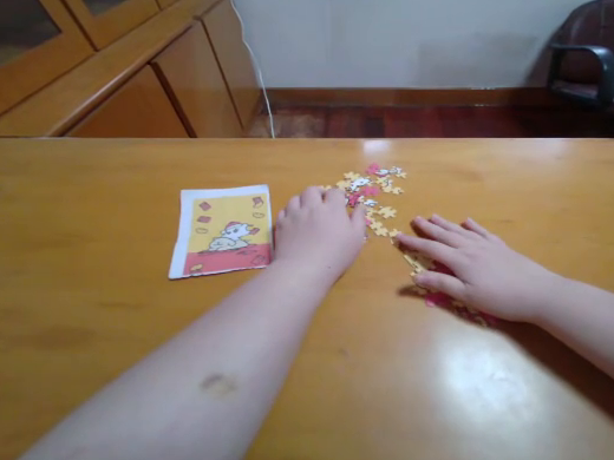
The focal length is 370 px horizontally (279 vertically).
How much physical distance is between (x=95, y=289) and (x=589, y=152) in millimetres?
674

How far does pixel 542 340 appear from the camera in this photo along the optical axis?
1.096 feet

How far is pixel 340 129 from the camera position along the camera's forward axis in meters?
1.781

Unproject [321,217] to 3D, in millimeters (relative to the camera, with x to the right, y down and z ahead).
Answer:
(15, -18, 377)

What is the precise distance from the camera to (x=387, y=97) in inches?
67.62

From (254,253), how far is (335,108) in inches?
62.49

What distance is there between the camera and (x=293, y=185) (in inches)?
19.48

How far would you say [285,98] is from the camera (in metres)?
1.764

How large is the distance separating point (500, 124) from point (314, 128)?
973 millimetres

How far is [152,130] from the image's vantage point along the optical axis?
36.42 inches

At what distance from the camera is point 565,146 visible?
1.644ft

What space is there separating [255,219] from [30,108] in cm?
58.3

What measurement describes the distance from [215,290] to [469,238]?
26.8 cm

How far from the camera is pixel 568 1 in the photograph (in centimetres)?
118.2

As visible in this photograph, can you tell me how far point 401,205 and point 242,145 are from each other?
0.908ft

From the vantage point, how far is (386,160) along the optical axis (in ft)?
1.678

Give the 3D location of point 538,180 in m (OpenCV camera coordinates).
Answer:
(0.314, -0.085, 0.466)

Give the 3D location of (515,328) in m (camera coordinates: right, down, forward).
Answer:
(0.186, 0.114, 0.345)
